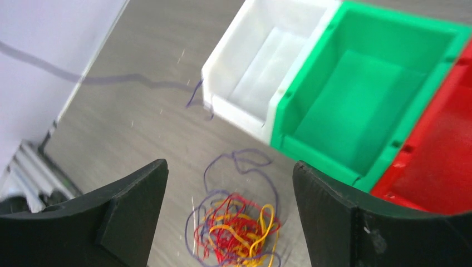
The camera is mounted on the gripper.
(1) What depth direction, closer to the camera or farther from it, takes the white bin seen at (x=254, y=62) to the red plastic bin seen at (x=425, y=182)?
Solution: Closer
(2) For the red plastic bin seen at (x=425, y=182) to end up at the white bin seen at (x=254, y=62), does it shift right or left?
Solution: Left
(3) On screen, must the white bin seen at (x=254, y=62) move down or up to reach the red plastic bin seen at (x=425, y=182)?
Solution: Down
